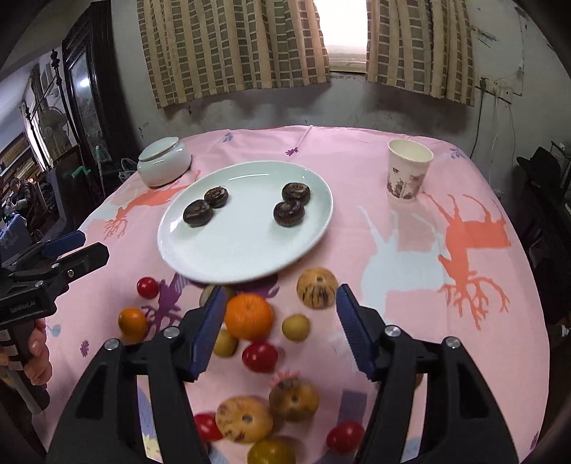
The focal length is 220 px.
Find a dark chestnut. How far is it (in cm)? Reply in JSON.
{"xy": [288, 213], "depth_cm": 28.3}
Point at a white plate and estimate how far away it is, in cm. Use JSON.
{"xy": [242, 245], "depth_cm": 28.6}
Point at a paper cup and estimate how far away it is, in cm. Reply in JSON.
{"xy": [401, 173], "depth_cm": 26.8}
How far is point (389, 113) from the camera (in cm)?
78.3
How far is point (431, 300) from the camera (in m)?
0.189
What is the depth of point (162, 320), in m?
0.220
